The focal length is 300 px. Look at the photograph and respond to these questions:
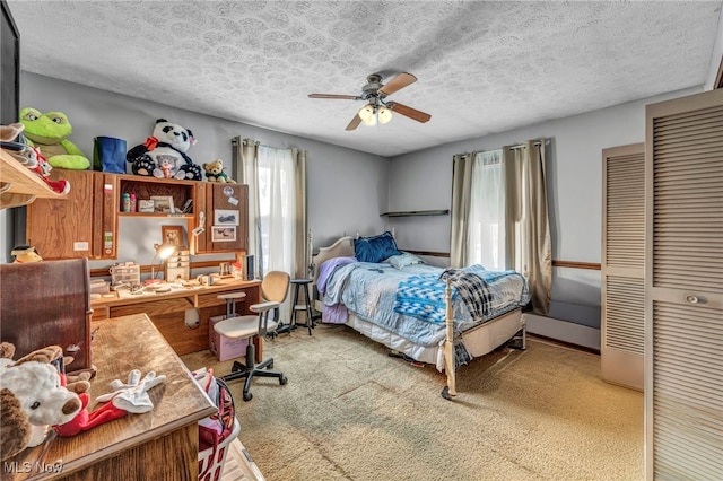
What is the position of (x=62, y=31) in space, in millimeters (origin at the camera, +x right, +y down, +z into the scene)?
(-1927, -1351, 1931)

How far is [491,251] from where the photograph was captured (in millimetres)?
4066

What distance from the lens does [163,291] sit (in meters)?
2.54

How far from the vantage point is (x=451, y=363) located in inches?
93.5

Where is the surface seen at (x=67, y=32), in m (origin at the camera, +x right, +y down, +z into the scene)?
(-1.91, -1.35, 1.94)

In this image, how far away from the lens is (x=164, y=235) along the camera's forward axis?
304 centimetres

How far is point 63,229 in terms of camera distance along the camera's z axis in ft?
7.61

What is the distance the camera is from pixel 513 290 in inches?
121

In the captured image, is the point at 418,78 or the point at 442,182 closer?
the point at 418,78

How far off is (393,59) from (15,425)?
2567mm

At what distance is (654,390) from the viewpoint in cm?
144

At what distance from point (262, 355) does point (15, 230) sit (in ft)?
7.13

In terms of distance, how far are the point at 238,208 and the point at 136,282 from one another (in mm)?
1159

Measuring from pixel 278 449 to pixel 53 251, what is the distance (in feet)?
7.36

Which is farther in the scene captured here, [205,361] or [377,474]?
[205,361]

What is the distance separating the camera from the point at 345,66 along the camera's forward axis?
2334 mm

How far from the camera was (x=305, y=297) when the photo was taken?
4.05 metres

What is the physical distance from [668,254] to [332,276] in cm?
310

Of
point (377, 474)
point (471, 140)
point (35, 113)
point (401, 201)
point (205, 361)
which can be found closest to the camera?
point (377, 474)

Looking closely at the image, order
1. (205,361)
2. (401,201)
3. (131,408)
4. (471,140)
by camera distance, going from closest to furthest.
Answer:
(131,408), (205,361), (471,140), (401,201)

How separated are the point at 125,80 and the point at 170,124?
1.50 ft

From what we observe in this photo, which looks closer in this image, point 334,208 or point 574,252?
point 574,252

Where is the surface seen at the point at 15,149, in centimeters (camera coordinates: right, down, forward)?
(-94, -25, 81)
